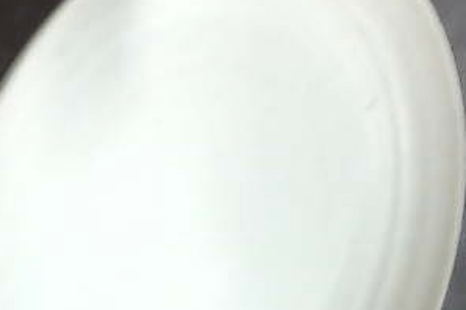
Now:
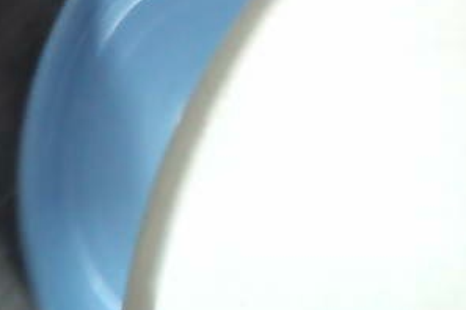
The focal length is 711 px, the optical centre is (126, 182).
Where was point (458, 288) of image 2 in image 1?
out of view
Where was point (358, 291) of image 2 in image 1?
out of view
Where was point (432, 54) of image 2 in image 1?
out of view
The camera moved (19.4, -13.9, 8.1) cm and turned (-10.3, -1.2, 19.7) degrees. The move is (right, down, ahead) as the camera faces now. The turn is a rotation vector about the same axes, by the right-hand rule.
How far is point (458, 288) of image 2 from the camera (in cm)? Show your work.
In image 1: out of view, so can't triangulate
Depth ≈ 17.6 cm
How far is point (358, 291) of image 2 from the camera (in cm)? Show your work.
In image 1: out of view, so can't triangulate
Depth ≈ 14.9 cm
